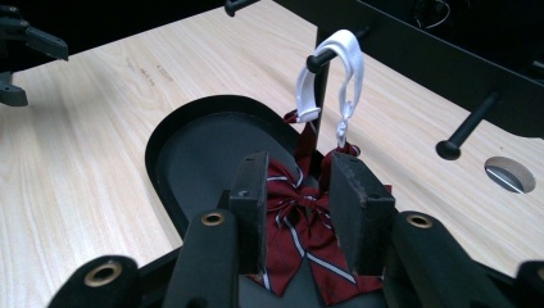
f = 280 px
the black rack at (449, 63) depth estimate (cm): 12.3
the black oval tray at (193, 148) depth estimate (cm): 33.0
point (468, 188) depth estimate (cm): 29.3
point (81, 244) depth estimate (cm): 26.3
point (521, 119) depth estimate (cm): 11.5
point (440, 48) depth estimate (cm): 12.2
